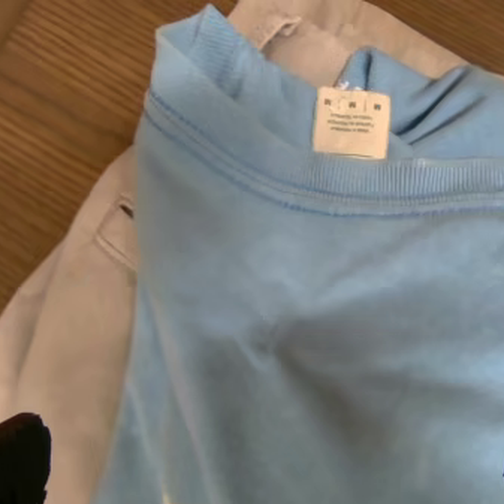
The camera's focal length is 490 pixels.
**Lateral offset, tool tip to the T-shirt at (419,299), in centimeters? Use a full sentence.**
Relative to the jaws, the side-to-side position of the T-shirt at (419,299) is 4.5 centimeters to the right.

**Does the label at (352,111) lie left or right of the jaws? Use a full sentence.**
To grasp the label at (352,111), the jaws have to slide right.

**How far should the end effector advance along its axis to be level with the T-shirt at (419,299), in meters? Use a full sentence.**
The forward offset of the T-shirt at (419,299) from the gripper's fingertips along the gripper's axis is 0.067 meters.

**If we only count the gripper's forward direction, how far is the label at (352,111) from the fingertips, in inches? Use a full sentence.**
Projected onto the approach axis, the distance from the fingertips to the label at (352,111) comes to 4.4 inches.

